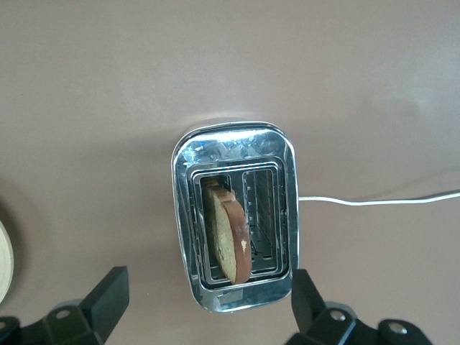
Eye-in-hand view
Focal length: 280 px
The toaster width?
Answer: 0.155 m
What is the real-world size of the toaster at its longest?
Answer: 0.247 m
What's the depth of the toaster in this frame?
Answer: 0.340 m
